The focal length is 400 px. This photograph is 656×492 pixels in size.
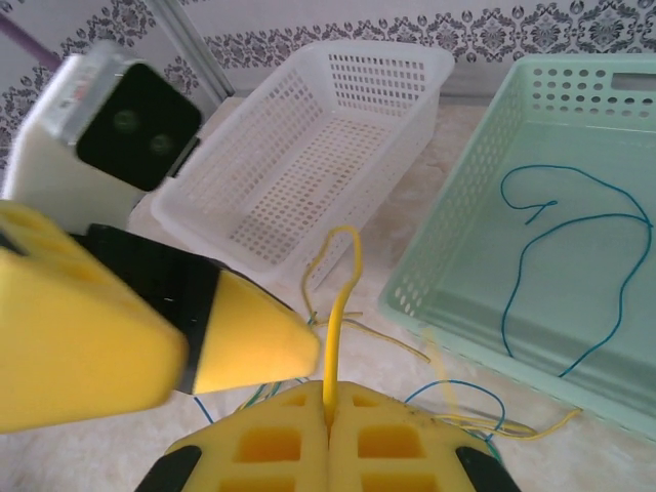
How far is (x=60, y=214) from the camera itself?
0.153m

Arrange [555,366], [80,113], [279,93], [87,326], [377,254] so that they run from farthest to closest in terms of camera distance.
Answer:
[279,93] → [377,254] → [555,366] → [80,113] → [87,326]

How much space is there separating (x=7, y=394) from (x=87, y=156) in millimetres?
94

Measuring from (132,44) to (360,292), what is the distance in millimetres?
631

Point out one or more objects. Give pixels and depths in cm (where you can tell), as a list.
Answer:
- blue cable (508, 309)
- pale mint basket (452, 215): 39.7 cm

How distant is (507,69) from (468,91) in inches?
2.60

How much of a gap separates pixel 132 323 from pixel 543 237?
0.409 meters

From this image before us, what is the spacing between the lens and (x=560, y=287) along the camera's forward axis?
14.43 inches

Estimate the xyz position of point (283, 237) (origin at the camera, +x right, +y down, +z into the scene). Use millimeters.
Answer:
(-59, -17, 534)

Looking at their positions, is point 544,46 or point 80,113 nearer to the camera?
point 80,113

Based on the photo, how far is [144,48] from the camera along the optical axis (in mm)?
735

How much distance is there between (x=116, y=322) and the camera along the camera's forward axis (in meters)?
0.077

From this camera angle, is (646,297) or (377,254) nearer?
(646,297)

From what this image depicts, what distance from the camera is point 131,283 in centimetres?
16.4

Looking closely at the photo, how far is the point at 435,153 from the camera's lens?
0.522 meters

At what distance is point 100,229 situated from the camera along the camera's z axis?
15.2 centimetres

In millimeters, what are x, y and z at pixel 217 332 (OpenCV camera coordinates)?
(-50, 37, 181)

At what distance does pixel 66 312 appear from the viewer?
7.3 centimetres
